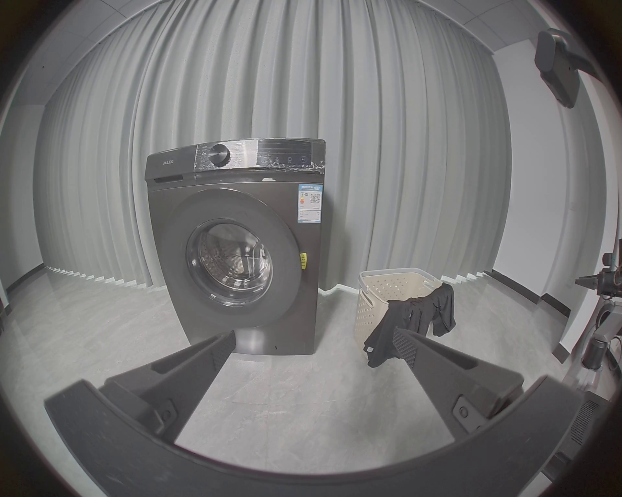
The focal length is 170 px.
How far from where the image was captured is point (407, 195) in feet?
3.51

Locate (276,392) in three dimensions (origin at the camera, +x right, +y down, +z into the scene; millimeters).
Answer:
(-130, 552, 515)

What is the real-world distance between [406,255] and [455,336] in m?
0.66

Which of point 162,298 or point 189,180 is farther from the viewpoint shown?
point 162,298

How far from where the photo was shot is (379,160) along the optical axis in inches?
37.62

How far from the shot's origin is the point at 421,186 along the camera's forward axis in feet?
3.30

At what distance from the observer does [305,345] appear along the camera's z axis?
0.65 meters

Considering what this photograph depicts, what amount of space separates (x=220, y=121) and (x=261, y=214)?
89.3cm

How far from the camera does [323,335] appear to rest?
2.692ft

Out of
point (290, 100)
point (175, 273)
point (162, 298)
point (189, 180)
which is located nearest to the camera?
point (189, 180)

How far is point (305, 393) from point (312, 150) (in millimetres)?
827

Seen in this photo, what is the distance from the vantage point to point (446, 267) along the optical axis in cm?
133.2

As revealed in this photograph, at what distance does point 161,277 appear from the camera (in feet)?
3.42

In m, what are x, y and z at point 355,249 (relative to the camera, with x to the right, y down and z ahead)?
(0.311, 0.012, 1.145)

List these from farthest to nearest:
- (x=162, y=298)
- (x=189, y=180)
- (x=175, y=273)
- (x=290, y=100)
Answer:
(x=162, y=298) > (x=290, y=100) > (x=175, y=273) > (x=189, y=180)

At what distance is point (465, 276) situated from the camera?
1.34 m

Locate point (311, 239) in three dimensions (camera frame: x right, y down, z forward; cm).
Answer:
(0.3, -2.6, 50.4)

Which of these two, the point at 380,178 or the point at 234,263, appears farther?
the point at 380,178

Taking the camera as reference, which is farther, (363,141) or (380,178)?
(380,178)

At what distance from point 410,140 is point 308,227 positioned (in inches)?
42.95

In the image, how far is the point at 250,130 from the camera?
2.825 ft

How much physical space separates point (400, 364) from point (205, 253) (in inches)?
37.48

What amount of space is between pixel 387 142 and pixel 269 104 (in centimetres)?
76.8
